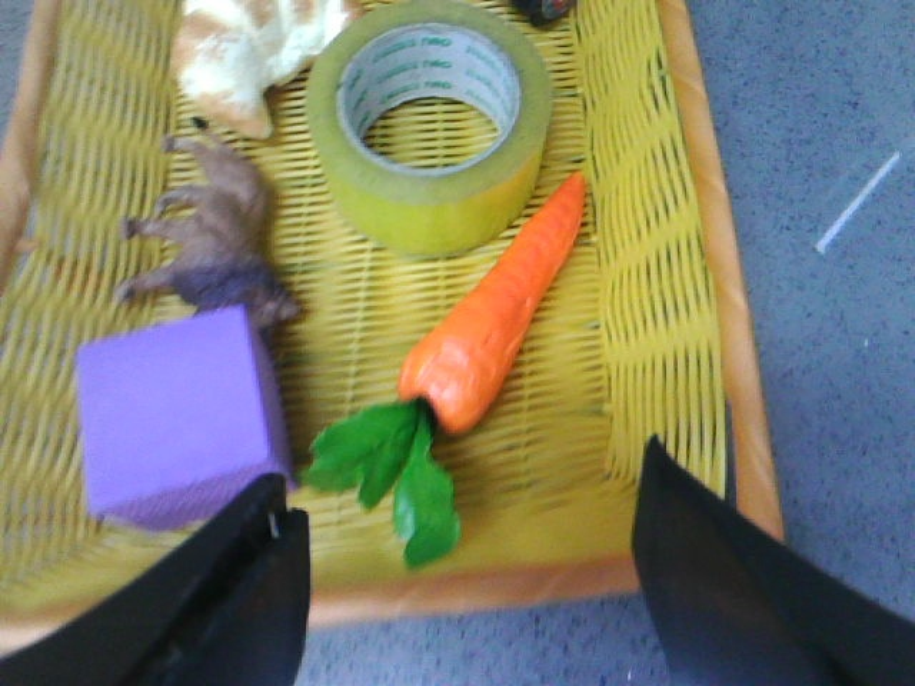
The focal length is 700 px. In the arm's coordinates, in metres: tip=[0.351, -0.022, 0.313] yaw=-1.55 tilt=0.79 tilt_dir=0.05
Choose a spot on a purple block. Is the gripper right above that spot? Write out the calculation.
Purple block: pixel (179, 415)
Where the gripper would land: (480, 584)
Gap right in the picture ≈ -0.103 m
Gap up in the picture ≈ 0.057 m
Picture right, in the arm's axes = (cos(yaw), sin(yaw)) = (cos(-1.55), sin(-1.55)) = (0.021, -1.000)
Picture up, in the arm's axes = (-sin(yaw), cos(yaw)) = (1.000, 0.021)
Move = gap right * picture right + gap up * picture up = -0.103 * (0.021, -1.000) + 0.057 * (1.000, 0.021) = (0.055, 0.104) m
Goal = tip + move = (0.351, -0.022) + (0.055, 0.104) = (0.406, 0.082) m
Distance to move = sqrt(0.055^2 + 0.104^2) = 0.118 m
Lined up (within 0.02 m)? 0.118 >= 0.02, so no
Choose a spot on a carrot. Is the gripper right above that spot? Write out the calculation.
Carrot: pixel (502, 316)
Where the gripper would land: (480, 584)
Gap right in the picture ≈ 0.012 m
Gap up in the picture ≈ 0.107 m
Picture right, in the arm's axes = (cos(yaw), sin(yaw)) = (cos(-1.55), sin(-1.55)) = (0.021, -1.000)
Picture up, in the arm's axes = (-sin(yaw), cos(yaw)) = (1.000, 0.021)
Move = gap right * picture right + gap up * picture up = 0.012 * (0.021, -1.000) + 0.107 * (1.000, 0.021) = (0.107, -0.010) m
Goal = tip + move = (0.351, -0.022) + (0.107, -0.010) = (0.458, -0.032) m
Distance to move = sqrt(0.107^2 + (-0.010)^2) = 0.107 m
Lined up (within 0.02 m)? 0.107 >= 0.02, so no
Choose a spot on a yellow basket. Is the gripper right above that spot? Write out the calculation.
Yellow basket: pixel (672, 287)
Where the gripper would land: (480, 584)
Gap right in the picture ≈ 0.082 m
Gap up in the picture ≈ 0.115 m
Picture right, in the arm's axes = (cos(yaw), sin(yaw)) = (cos(-1.55), sin(-1.55)) = (0.021, -1.000)
Picture up, in the arm's axes = (-sin(yaw), cos(yaw)) = (1.000, 0.021)
Move = gap right * picture right + gap up * picture up = 0.082 * (0.021, -1.000) + 0.115 * (1.000, 0.021) = (0.117, -0.080) m
Goal = tip + move = (0.351, -0.022) + (0.117, -0.080) = (0.468, -0.102) m
Distance to move = sqrt(0.117^2 + (-0.080)^2) = 0.142 m
Lined up (within 0.02 m)? 0.142 >= 0.02, so no
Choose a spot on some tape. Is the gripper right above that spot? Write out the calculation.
Tape: pixel (429, 120)
Where the gripper would land: (480, 584)
Gap right in the picture ≈ -0.021 m
Gap up in the picture ≈ 0.239 m
Picture right, in the arm's axes = (cos(yaw), sin(yaw)) = (cos(-1.55), sin(-1.55)) = (0.021, -1.000)
Picture up, in the arm's axes = (-sin(yaw), cos(yaw)) = (1.000, 0.021)
Move = gap right * picture right + gap up * picture up = -0.021 * (0.021, -1.000) + 0.239 * (1.000, 0.021) = (0.239, 0.026) m
Goal = tip + move = (0.351, -0.022) + (0.239, 0.026) = (0.590, 0.004) m
Distance to move = sqrt(0.239^2 + 0.026^2) = 0.240 m
Lined up (within 0.02 m)? 0.240 >= 0.02, so no
